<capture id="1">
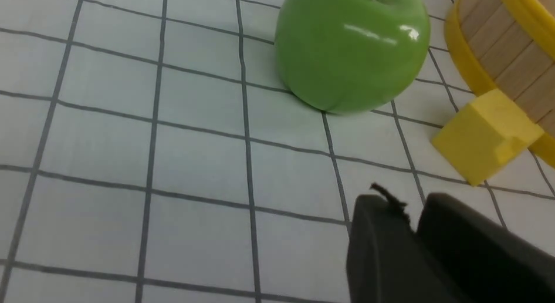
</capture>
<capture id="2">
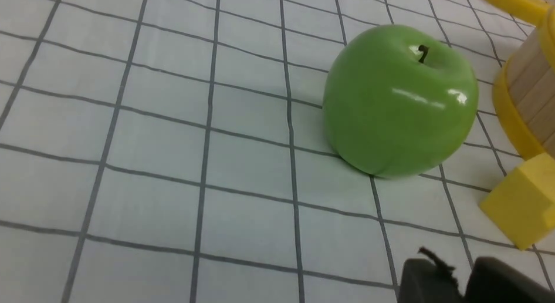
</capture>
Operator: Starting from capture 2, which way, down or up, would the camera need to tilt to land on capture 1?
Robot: down
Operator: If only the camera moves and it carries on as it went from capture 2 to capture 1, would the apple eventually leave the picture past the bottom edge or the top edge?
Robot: the top edge
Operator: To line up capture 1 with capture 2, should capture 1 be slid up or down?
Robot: down
